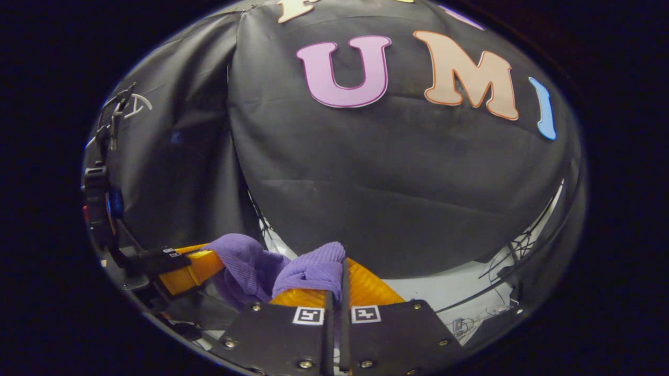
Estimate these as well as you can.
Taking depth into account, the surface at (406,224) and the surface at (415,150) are 290 millimetres apart.
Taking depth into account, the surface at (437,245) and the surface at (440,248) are 30 millimetres apart.
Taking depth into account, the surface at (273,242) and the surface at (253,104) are 818 millimetres apart.
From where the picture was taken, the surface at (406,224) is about 534 millimetres away.
